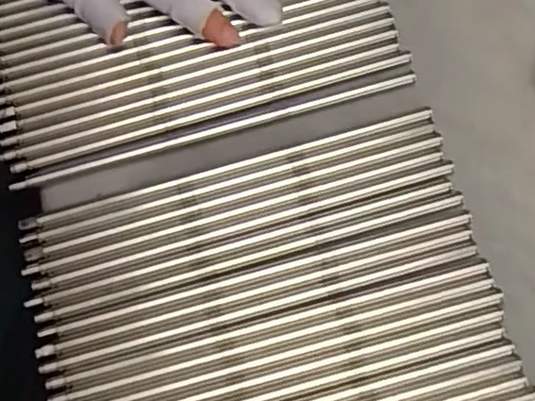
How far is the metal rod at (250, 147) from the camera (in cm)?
35.3
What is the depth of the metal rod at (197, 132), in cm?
36.1
